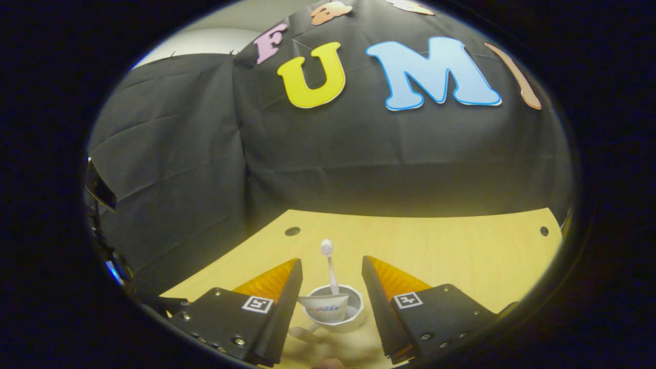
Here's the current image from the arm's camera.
point <246, 296>/point <210, 95> closer to camera: point <246, 296>
point <414, 206> distance from viewpoint: 52.2 centimetres
camera range to point <254, 72>: 71.0 centimetres
farther from lens, point <411, 86> or point <217, 233>: point <217, 233>
